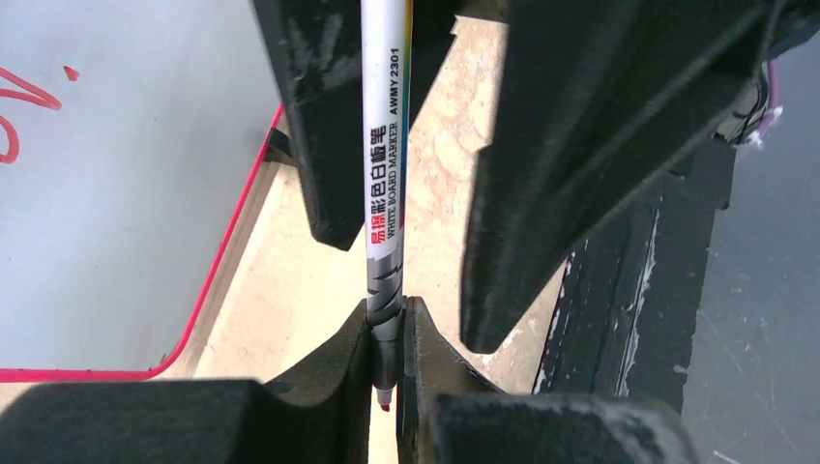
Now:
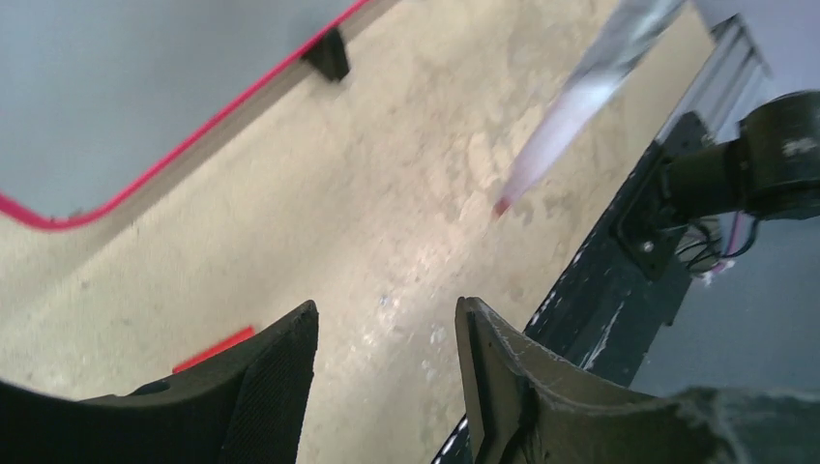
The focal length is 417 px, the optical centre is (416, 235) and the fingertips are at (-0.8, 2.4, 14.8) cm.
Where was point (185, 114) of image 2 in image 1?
[199, 255]
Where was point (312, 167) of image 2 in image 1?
[312, 238]
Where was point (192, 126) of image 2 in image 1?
[209, 259]
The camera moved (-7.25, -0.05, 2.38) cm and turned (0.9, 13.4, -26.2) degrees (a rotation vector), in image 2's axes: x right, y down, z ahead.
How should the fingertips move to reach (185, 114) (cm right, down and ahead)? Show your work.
Same point in image 1: (199, 255)
Lens distortion: small
Corrected for the turn = (199, 255) rotated by (-0.9, -13.4, 26.2) degrees = (74, 126)
Shift in x = 74 - 185 = -111 px
Pixels from centre = 74 - 416 = -342 px
Depth = (focal length * move right - pixels from centre * move ahead) / shift = (417 * (-7.25) - (-342) * 2.38) / (-111) = (-3023.25 - (-813.96)) / (-111) = -2209.29 / (-111) = 19.9 cm
Right of the camera: about -11.2 cm
Down from the camera: about -5.8 cm
Offset = (right, down, depth) - fingertips = (-11.2, -5.8, 19.9) - (-0.8, 2.4, 14.8) = (-10.4, -8.2, 5.1) cm
Is that point where the fingertips would close? no
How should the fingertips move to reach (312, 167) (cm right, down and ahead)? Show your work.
Same point in image 1: (312, 238)
Lens distortion: small
Corrected for the turn = (312, 238) rotated by (-0.9, -13.4, 26.2) degrees = (213, 171)
Shift in x = 213 - 312 = -99 px
Pixels from centre = 213 - 416 = -203 px
Depth = (focal length * move right - pixels from centre * move ahead) / shift = (417 * (-7.25) - (-203) * 2.38) / (-99) = (-3023.25 - (-483.14)) / (-99) = -2540.11 / (-99) = 25.7 cm
Right of the camera = (x - centre x) * depth / focal length = (312 - 416) * 25.7 / 417 = -6.4 cm
Down from the camera = (y - centre y) * depth / focal length = (167 - 235) * 25.7 / 417 = -4.2 cm
Offset = (right, down, depth) - fingertips = (-6.4, -4.2, 25.7) - (-0.8, 2.4, 14.8) = (-5.6, -6.6, 10.9) cm
Is that point where the fingertips would close? no
